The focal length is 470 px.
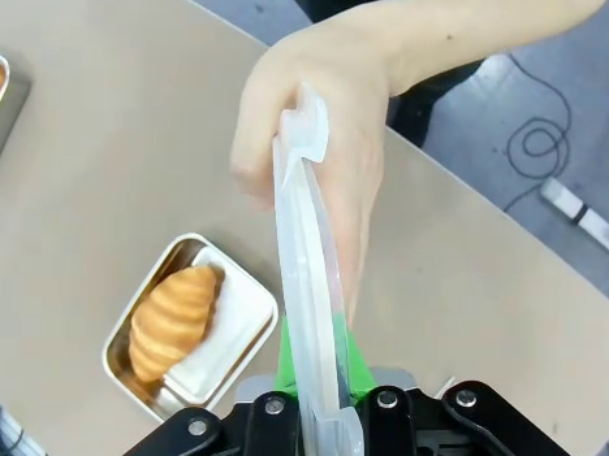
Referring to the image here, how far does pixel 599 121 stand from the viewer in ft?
4.37

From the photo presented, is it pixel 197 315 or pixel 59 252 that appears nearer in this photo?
pixel 197 315

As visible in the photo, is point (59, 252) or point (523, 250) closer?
point (523, 250)

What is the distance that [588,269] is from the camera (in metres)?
1.32

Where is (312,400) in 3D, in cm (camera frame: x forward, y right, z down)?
(10.8, 0.2, 4.1)

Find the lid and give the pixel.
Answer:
[310,246]

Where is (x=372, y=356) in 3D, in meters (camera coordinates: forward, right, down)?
(0.460, 0.068, 0.130)

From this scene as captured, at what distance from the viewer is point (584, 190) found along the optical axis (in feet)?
4.37

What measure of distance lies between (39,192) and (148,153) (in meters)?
0.17

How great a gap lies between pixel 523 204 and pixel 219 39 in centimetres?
117.1

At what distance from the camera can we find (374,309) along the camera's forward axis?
462mm

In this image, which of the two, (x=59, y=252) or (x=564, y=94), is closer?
(x=59, y=252)

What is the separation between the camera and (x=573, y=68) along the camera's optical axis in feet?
4.43

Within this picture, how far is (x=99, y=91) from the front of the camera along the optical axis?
53.5 cm

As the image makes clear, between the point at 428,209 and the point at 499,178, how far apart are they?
1053 mm

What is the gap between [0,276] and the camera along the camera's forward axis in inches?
21.90

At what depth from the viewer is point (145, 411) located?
0.51 metres

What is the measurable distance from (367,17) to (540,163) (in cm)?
132.6
